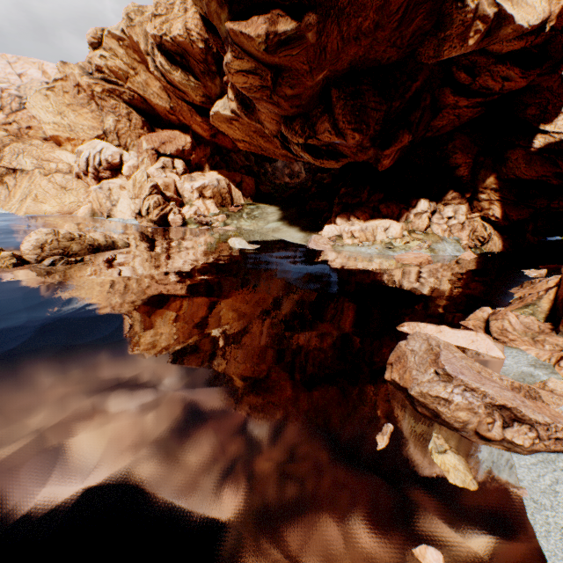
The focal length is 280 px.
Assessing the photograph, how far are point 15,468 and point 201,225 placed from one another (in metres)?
42.6

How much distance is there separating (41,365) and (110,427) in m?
5.16

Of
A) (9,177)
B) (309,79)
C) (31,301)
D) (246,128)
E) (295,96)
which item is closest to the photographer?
(31,301)

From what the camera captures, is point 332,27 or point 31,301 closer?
point 31,301

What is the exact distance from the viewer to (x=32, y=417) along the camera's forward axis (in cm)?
881

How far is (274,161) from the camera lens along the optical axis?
7300 cm

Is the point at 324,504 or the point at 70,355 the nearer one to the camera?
the point at 324,504

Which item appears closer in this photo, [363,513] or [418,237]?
[363,513]

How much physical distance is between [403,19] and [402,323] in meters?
23.9

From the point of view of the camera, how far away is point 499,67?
27.7 meters

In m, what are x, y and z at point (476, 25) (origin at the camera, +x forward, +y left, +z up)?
(24.00, -16.61, 21.86)

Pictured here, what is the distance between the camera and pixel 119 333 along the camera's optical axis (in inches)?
545

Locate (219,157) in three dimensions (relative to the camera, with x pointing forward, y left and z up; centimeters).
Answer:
(6319, 1392, 2794)

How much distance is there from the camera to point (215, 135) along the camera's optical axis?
55719 mm

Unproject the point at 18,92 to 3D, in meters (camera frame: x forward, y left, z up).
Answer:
(68.00, 63.43, 45.58)

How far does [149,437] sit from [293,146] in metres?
36.4

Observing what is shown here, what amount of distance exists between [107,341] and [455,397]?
1411 cm

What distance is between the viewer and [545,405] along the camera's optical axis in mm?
9352

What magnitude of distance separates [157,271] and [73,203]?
45.3 m

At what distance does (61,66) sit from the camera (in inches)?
2159

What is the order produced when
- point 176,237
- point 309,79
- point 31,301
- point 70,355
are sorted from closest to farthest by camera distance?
point 70,355 → point 31,301 → point 309,79 → point 176,237

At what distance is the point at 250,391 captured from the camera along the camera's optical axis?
10.5 meters

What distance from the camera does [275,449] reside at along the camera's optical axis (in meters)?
8.27
